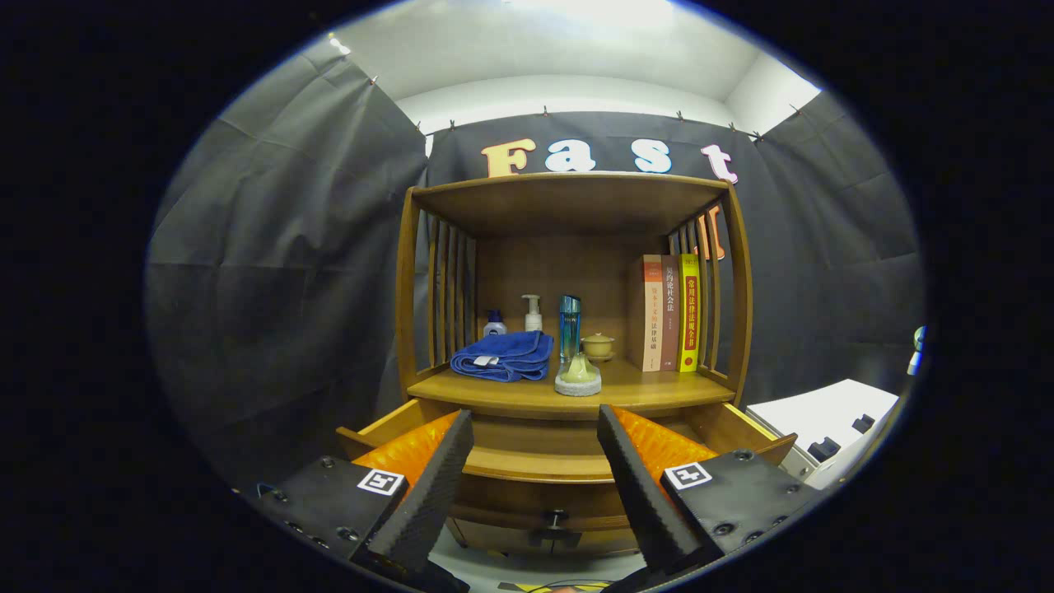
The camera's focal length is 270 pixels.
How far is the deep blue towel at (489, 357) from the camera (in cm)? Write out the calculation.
Actual span ≈ 21.0 cm
Edge pixels: (450, 360), (550, 354)
Apparent span = sqrt((550 - 450)^2 + (360 - 354)^2) = 100 px
Depth = focal length * actual span / apparent span = 270 * 21.0 / 100 = 56.7 cm
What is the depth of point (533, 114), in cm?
133.0
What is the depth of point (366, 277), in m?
0.875
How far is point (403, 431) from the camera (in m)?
0.364
